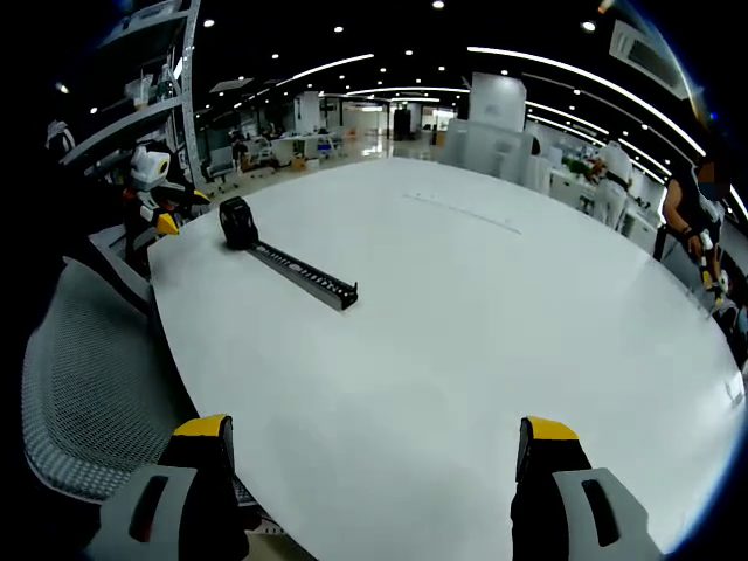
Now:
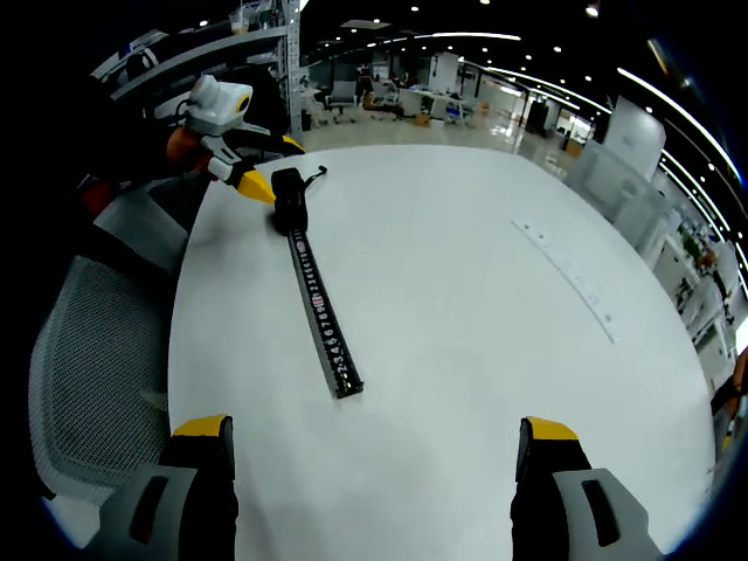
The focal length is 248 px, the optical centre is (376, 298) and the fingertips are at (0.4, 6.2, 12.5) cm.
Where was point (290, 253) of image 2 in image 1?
[254, 258]
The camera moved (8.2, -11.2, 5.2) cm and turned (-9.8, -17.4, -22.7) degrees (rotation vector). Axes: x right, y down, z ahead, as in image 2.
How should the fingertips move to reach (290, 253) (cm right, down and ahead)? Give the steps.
In image 1: (254, 258)
Lens distortion: too large to triangulate
Depth by eye ≈ 31.4 cm
Right of the camera ≈ -11.6 cm
Down from the camera ≈ -6.1 cm
Offset = (right, down, depth) − fingertips = (-11.6, -6.1, 31.4) − (0.4, 6.2, 12.5) = (-12.0, -12.3, 18.9) cm
Is that point where the fingertips would close? no
